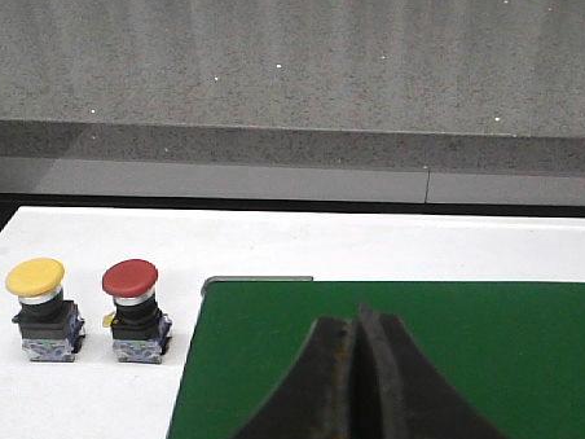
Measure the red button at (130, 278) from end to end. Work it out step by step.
Actual size ≈ 3.7 cm
Edges: (102, 278), (157, 278)
Size in pixels = 157 - 102 = 55 px
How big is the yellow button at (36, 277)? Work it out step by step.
Actual size ≈ 3.7 cm
Edges: (7, 277), (62, 277)
Size in pixels = 62 - 7 = 55 px
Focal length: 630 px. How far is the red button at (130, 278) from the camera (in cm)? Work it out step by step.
Depth = focal length * actual size / size in pixels = 630 * 3.7 / 55 = 42.4 cm
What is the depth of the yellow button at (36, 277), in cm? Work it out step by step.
Depth = focal length * actual size / size in pixels = 630 * 3.7 / 55 = 42.4 cm
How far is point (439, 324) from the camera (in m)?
0.42
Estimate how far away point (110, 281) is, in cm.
44.5
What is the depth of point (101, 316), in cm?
52.3
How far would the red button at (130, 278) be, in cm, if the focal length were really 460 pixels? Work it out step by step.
Depth = focal length * actual size / size in pixels = 460 * 3.7 / 55 = 30.9 cm
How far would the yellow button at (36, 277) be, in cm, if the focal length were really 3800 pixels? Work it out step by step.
Depth = focal length * actual size / size in pixels = 3800 * 3.7 / 55 = 255.6 cm
